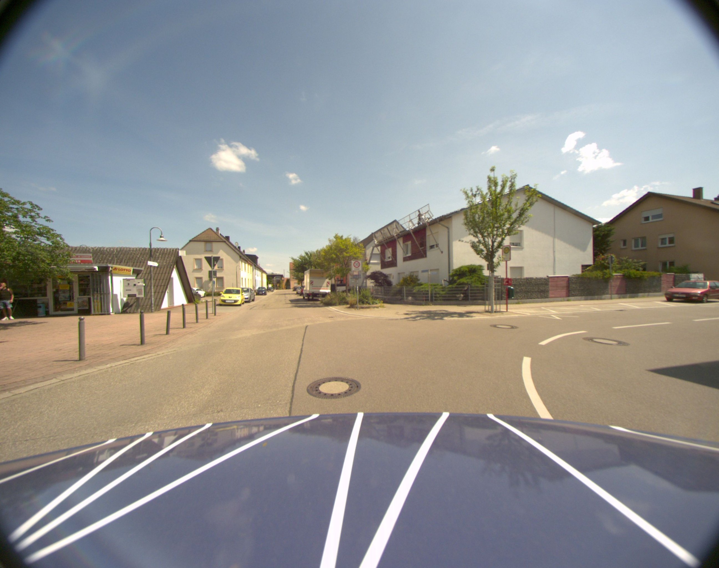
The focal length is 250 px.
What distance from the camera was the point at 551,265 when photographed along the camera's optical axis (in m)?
20.5

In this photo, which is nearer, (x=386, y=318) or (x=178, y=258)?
(x=386, y=318)

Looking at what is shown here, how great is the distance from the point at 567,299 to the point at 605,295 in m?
3.73

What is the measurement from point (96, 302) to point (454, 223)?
71.2ft

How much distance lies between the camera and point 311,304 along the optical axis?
2136 cm

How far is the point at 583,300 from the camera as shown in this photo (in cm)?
1774

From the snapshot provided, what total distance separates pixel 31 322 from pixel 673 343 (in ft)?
81.3

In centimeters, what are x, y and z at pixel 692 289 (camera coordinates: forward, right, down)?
(1607, 2113, 18)

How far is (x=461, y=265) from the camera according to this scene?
59.6 ft

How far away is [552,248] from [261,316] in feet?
74.3

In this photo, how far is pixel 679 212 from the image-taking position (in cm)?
2498

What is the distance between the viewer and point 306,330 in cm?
886

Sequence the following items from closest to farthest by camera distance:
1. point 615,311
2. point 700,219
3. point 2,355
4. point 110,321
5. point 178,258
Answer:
point 2,355 < point 110,321 < point 615,311 < point 178,258 < point 700,219

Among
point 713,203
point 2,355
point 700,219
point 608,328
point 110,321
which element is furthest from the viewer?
point 713,203

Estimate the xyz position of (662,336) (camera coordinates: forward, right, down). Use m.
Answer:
(7.62, 9.11, 1.50)

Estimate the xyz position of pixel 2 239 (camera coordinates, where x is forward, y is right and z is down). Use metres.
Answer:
(9.19, -13.05, -1.73)

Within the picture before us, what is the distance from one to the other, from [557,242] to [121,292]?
30624mm

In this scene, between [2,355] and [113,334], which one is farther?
[113,334]

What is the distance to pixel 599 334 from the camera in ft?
26.2

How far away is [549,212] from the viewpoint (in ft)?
67.0

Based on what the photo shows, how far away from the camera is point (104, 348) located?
690 centimetres

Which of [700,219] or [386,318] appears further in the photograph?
[700,219]

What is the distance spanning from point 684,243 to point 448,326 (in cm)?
3275
